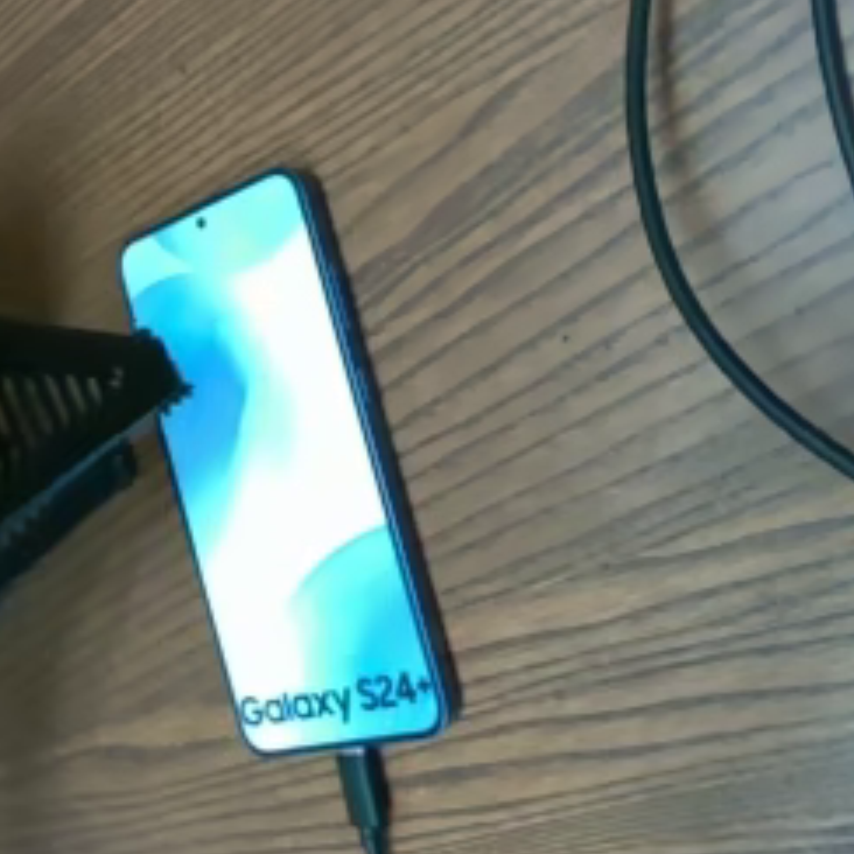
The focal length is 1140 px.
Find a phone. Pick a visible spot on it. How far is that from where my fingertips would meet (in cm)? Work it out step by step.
Where the fingertips would meet: pixel (487, 804), depth ≈ 9.5 cm
Phone: pixel (232, 274), depth ≈ 31.9 cm
Forward = object depth − fingertip depth = 31.9 − 9.5 = 22.4 cm
Right of the fingertips ≈ -7.2 cm
Down from the fingertips ≈ -6.6 cm
Total distance = √(forward² + right² + down²) = √(22.4² + (-7.2)² + (-6.6)²) = 24.4 cm
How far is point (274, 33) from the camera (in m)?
0.315
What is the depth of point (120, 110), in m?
0.346
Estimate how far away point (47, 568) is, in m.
0.381
